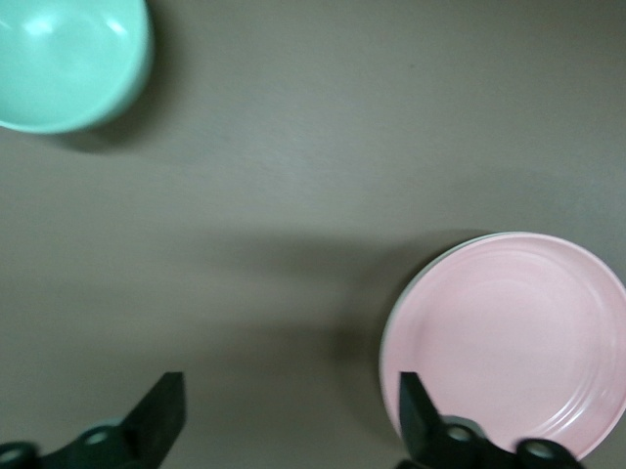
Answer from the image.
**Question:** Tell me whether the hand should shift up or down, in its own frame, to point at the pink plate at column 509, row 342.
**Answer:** down

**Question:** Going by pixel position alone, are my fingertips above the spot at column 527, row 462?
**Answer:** yes

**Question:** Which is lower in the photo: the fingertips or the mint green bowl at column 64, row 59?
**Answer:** the fingertips

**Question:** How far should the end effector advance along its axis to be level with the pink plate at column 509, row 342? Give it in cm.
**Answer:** 13.8

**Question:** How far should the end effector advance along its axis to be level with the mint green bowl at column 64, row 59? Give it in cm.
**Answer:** 12.0

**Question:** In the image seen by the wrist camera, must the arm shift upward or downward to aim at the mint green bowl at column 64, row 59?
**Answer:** up

